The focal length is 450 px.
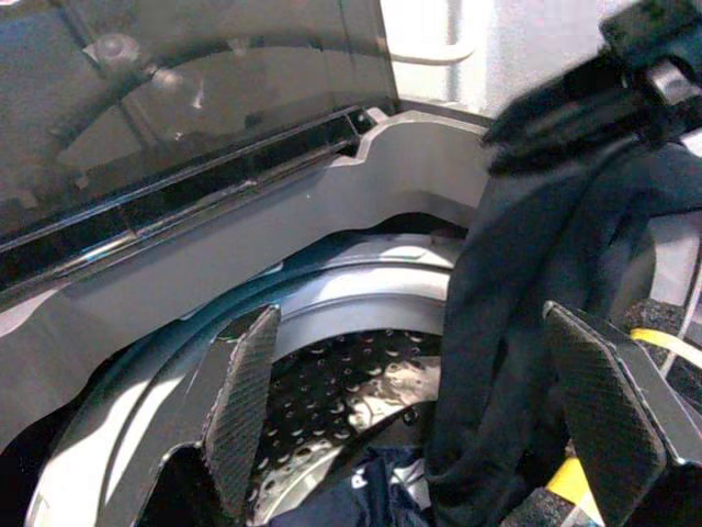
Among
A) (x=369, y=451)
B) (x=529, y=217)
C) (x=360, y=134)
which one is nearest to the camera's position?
(x=529, y=217)

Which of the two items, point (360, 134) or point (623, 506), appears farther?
point (360, 134)

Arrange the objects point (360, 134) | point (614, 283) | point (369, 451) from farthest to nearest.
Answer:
point (369, 451) > point (360, 134) > point (614, 283)

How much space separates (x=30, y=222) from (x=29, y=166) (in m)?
0.04

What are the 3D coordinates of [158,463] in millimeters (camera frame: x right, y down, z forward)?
(-28, 29, 63)

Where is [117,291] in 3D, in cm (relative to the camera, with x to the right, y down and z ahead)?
(-16.7, 2.1, 31.4)

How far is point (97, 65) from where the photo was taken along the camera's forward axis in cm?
28.6

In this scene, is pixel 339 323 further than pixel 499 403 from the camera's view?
Yes

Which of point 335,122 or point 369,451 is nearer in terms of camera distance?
point 335,122

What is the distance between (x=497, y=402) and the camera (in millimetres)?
306

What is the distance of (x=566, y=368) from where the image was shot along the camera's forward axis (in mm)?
96

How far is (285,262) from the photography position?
0.44 meters

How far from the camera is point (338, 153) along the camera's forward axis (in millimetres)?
395

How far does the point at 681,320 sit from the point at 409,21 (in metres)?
0.56

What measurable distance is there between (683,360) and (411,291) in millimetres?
301

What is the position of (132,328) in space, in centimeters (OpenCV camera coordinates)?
(-16.8, 5.0, 33.4)

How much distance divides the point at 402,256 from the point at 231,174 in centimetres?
19.4

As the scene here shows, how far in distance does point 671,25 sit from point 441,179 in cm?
22.6

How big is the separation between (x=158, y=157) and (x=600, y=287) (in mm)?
313

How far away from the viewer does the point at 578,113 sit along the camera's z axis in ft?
0.72

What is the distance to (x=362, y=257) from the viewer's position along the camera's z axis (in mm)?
462

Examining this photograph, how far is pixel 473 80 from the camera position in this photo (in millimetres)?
741

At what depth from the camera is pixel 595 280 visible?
261mm
